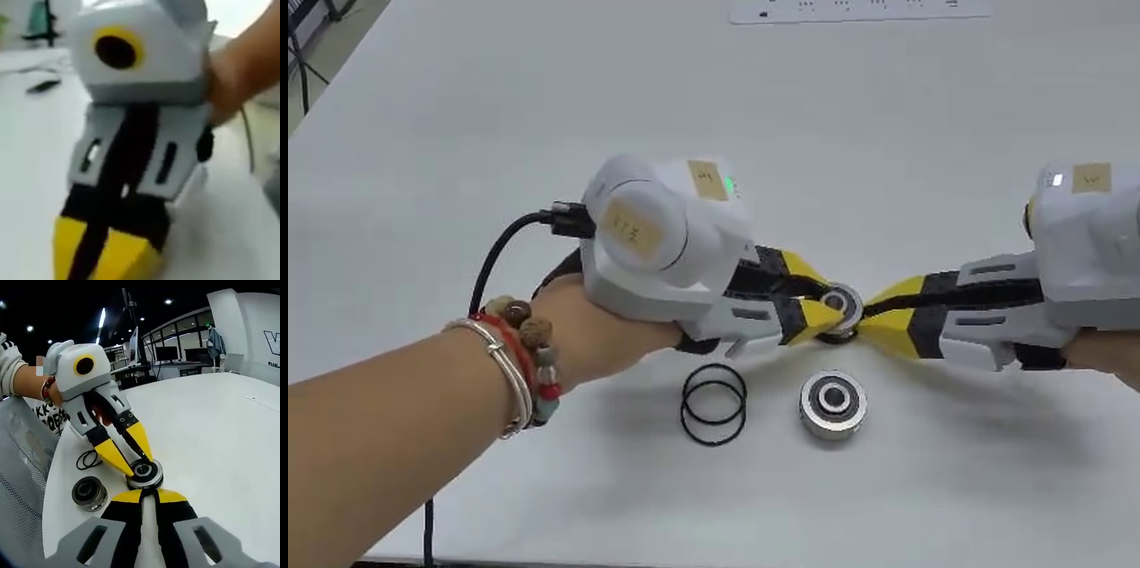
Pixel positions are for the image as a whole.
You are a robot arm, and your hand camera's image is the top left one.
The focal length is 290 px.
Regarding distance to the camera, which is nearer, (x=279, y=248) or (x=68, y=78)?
(x=279, y=248)

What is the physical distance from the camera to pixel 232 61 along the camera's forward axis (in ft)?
0.785

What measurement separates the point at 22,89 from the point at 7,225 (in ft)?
1.578

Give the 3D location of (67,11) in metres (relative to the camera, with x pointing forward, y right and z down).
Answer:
(4.769, -1.133, -2.314)

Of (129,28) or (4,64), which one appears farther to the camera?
(4,64)

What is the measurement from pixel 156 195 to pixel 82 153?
0.060 m

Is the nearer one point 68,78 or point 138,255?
point 138,255

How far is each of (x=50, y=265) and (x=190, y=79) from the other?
0.137 metres

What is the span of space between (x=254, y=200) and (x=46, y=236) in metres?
0.191

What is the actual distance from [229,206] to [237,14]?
17.818ft

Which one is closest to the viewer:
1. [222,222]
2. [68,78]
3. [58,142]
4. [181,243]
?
[181,243]

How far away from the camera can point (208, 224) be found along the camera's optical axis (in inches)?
8.72

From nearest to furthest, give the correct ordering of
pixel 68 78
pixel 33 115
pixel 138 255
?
pixel 138 255, pixel 33 115, pixel 68 78

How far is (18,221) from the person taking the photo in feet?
0.645

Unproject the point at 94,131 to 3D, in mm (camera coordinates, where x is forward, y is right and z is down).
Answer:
(186, -29, -5)

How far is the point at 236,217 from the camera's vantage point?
23.4 cm

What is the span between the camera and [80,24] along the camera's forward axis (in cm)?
14.6

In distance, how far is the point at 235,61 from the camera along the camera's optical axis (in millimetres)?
240

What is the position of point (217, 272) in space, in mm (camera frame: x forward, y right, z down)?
(174, 55, 81)

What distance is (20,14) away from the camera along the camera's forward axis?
4.553m

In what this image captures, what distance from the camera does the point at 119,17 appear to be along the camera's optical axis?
5.46 inches

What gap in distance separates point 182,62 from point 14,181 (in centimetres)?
18.6

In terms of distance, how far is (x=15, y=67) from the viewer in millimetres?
949
